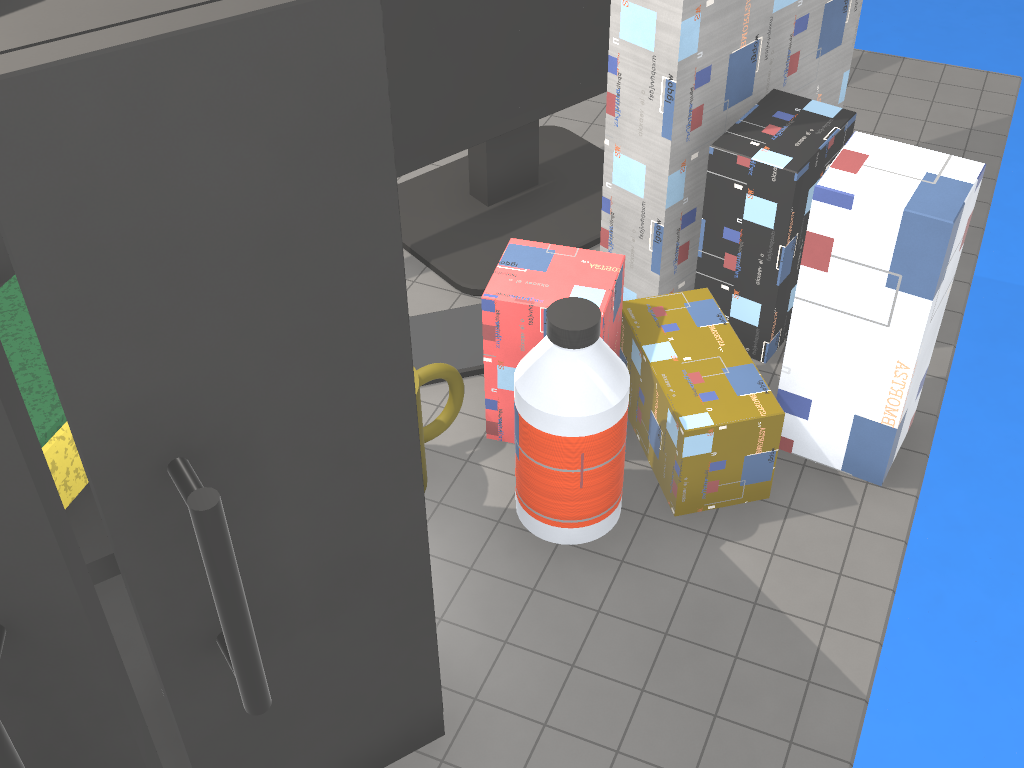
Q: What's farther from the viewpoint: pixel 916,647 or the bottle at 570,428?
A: pixel 916,647
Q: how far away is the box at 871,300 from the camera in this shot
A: 68.5 cm
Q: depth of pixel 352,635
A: 53.7 cm
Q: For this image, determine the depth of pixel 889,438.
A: 73.7 cm
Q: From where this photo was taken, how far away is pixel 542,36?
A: 92.1 cm
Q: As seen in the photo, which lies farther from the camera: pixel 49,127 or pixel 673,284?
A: pixel 673,284
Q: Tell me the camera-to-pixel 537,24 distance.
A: 91.2 cm
